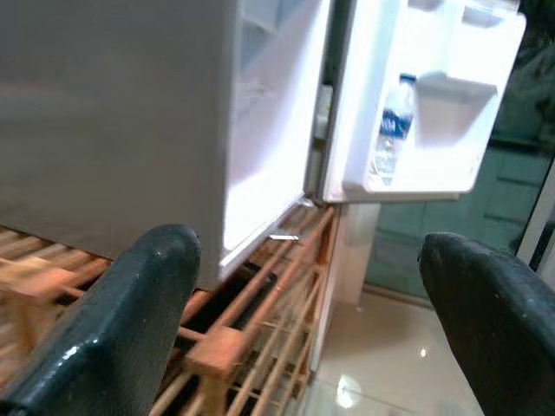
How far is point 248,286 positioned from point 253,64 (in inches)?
17.75

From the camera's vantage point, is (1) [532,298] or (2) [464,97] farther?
(2) [464,97]

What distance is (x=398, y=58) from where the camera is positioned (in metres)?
0.67

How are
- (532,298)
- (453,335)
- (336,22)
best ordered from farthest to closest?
1. (336,22)
2. (453,335)
3. (532,298)

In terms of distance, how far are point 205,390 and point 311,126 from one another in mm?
505

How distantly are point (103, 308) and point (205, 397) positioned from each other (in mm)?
350

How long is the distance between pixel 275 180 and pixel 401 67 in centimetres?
33.4

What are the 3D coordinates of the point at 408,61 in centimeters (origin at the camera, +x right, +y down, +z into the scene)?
(24.4, -28.8, 67.6)

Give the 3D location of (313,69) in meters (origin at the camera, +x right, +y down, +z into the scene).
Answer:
(0.061, -0.265, 0.662)

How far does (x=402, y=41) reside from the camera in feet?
2.16

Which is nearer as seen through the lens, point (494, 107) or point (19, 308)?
point (19, 308)

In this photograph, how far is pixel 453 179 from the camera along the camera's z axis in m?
0.81

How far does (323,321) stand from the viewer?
991mm

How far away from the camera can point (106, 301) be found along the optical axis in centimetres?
6.2

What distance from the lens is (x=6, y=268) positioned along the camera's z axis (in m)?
0.45

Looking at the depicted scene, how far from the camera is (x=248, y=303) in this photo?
437mm

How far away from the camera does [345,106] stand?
66.8cm
